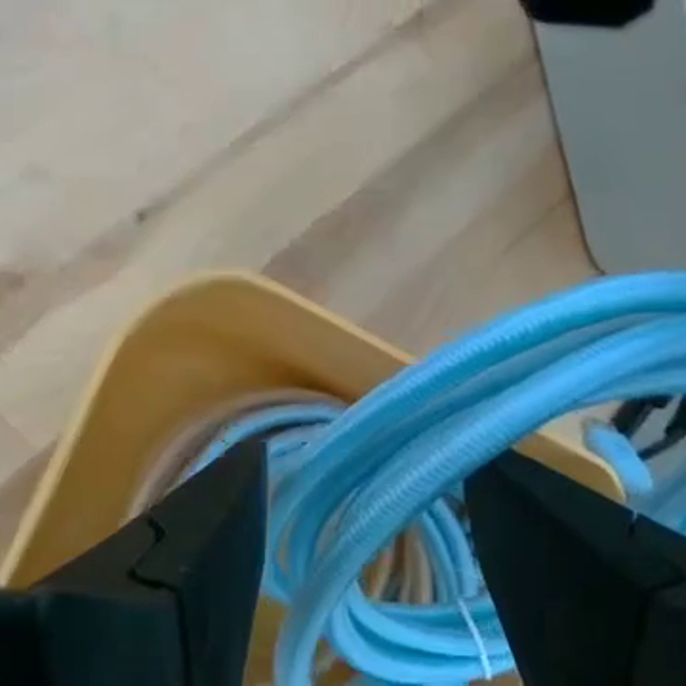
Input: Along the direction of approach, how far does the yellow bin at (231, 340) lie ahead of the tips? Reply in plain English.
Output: Something like 11.7cm.
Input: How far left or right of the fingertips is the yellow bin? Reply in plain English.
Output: 3.8cm left, approximately.
